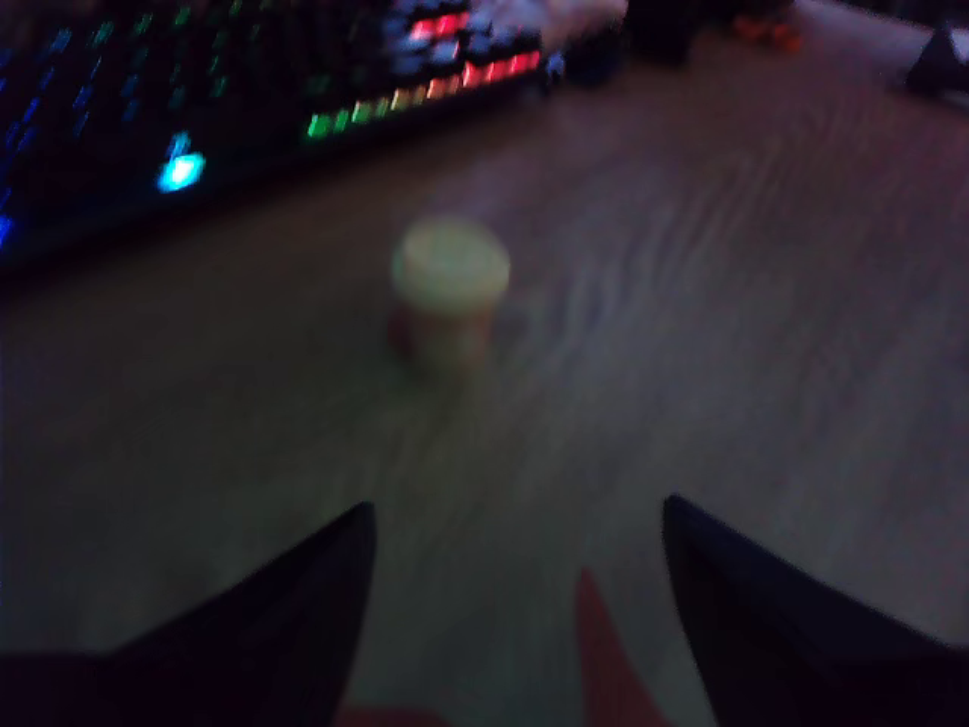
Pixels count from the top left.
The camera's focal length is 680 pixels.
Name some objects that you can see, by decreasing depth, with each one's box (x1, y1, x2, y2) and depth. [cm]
- orange object: [733, 15, 802, 53]; 49.4 cm
- black object: [624, 0, 710, 67]; 44.5 cm
- black object: [904, 21, 969, 97]; 43.8 cm
- black backlit keyboard: [0, 0, 541, 271]; 25.8 cm

